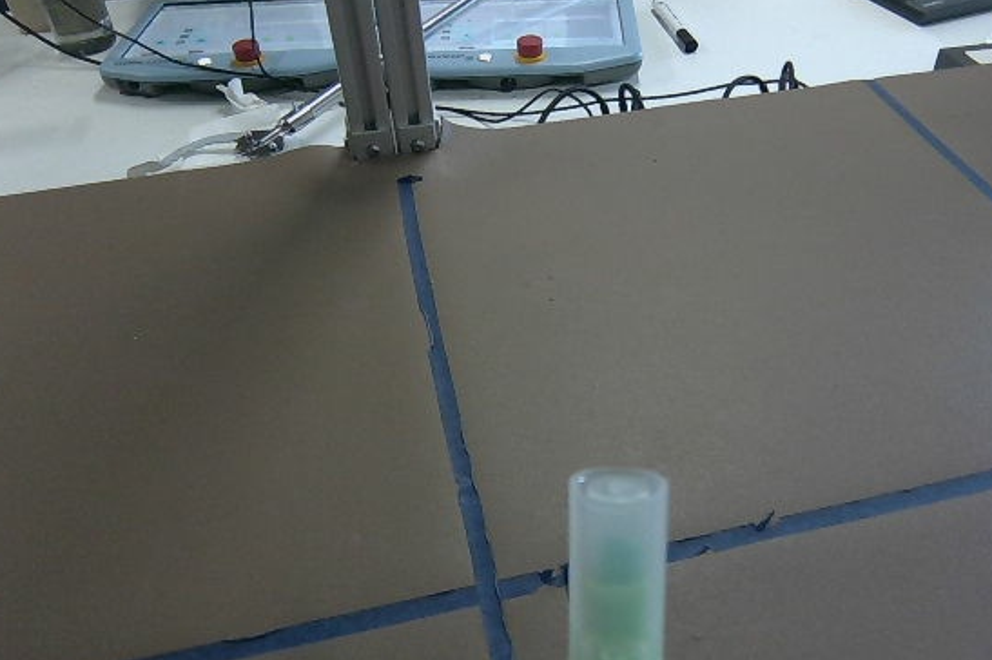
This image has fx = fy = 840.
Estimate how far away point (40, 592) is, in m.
0.371
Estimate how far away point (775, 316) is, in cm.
49.8
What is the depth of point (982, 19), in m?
1.060
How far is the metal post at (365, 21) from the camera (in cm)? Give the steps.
Actual span ≈ 6.0 cm
Edges: (330, 27), (420, 14)
Apparent span = √((420 - 330)² + (27 - 14)²) = 91 px
Depth = focal length · actual span / apparent span = 840 · 6.0 / 91 = 55.4 cm
